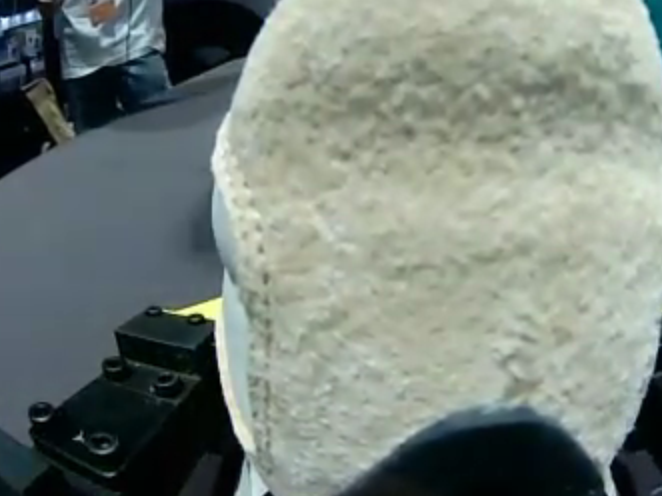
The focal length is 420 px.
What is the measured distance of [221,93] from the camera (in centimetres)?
57.0

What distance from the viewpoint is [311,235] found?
53 millimetres

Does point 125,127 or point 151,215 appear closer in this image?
point 151,215

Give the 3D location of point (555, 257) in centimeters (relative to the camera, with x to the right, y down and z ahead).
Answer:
(2.6, 0.2, 4.6)

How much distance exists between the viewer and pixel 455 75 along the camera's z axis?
0.146 ft

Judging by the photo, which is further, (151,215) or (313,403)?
(151,215)

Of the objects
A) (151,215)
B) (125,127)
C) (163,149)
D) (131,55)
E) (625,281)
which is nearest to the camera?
(625,281)

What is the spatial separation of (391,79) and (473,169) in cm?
1.5

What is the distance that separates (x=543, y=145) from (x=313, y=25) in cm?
3.3

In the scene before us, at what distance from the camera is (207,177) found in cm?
30.0

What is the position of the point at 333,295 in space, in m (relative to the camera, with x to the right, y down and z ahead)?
(0.000, 0.006, 0.053)

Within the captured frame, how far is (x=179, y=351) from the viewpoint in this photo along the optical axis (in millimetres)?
84

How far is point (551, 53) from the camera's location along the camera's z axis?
0.136 ft

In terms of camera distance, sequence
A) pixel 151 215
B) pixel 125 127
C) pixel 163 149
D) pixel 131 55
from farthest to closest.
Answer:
1. pixel 131 55
2. pixel 125 127
3. pixel 163 149
4. pixel 151 215

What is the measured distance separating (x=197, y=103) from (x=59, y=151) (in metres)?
0.207

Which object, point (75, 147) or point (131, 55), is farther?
point (131, 55)

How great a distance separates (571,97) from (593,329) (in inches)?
1.19

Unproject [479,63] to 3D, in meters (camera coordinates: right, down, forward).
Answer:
(0.017, -0.021, 0.043)

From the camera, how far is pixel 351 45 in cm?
4.7

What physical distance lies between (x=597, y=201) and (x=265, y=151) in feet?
0.143

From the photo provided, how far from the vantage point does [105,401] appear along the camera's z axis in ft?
0.229

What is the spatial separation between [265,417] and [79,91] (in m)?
1.399

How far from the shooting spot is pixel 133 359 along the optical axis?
0.282 feet
